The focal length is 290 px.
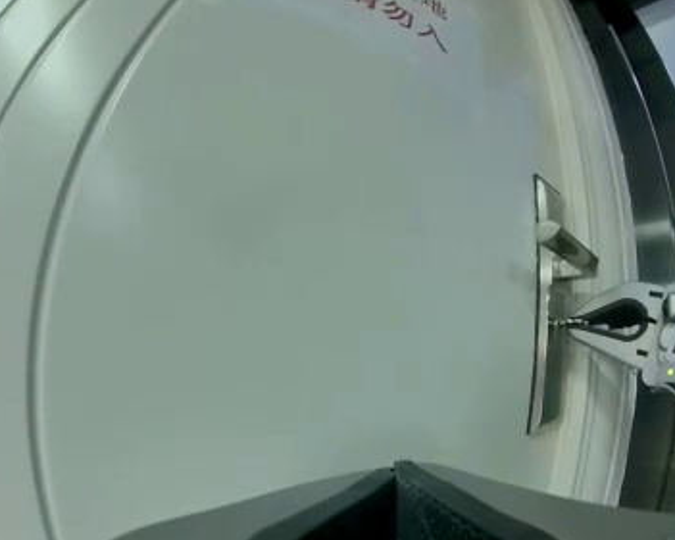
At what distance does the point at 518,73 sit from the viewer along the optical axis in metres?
0.379

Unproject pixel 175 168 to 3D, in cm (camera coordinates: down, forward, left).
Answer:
(-6.6, 17.8, 10.2)

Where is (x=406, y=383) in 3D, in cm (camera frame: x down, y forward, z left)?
(8.7, 20.6, -5.2)

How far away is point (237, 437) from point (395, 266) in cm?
16.3

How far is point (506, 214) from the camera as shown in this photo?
293mm

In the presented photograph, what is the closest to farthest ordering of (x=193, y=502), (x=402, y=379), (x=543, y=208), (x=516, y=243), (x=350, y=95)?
(x=193, y=502) → (x=402, y=379) → (x=350, y=95) → (x=516, y=243) → (x=543, y=208)

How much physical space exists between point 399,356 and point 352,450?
0.078 metres

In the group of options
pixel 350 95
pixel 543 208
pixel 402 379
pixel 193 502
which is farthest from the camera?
pixel 543 208

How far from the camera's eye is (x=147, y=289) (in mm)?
159

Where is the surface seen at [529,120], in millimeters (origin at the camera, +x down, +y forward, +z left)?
(-239, 362, -271)

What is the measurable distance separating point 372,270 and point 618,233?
431 mm

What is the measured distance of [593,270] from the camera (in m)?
0.249

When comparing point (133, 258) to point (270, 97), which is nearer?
point (133, 258)

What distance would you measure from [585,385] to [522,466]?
146 millimetres

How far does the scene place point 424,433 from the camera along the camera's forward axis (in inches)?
7.97

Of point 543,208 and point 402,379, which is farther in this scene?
point 543,208

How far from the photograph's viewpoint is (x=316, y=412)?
0.178 metres

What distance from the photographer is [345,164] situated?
223mm

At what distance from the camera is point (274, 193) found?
0.199m

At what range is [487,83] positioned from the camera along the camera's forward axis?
33.2cm

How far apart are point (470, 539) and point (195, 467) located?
16.1 cm

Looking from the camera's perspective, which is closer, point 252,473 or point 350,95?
point 252,473

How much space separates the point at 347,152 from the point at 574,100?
1.613ft
